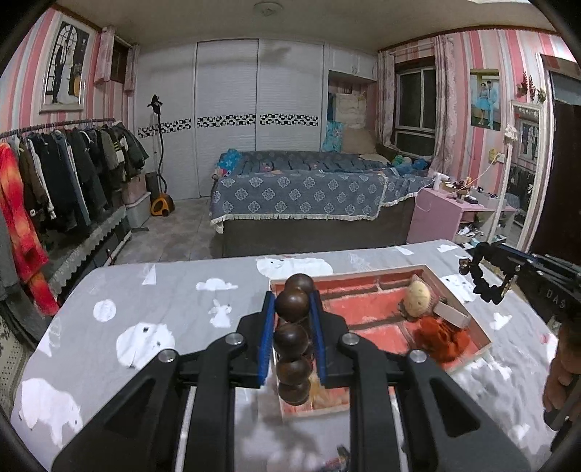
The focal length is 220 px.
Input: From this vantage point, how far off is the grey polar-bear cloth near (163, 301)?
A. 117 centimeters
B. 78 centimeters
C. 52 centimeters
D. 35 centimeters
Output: D.
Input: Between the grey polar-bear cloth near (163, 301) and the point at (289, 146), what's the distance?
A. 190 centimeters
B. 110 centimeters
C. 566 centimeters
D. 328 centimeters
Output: D.
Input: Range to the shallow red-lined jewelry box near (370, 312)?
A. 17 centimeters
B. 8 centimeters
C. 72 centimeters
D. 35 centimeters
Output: D.
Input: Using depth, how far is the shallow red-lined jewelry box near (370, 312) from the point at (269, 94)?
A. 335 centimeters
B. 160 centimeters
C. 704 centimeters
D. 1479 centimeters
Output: A.
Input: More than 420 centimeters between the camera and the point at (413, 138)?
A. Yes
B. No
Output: B.
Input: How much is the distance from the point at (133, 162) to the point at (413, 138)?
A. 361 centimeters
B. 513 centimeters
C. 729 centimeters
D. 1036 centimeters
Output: A.
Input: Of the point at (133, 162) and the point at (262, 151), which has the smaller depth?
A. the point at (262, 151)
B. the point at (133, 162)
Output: B.
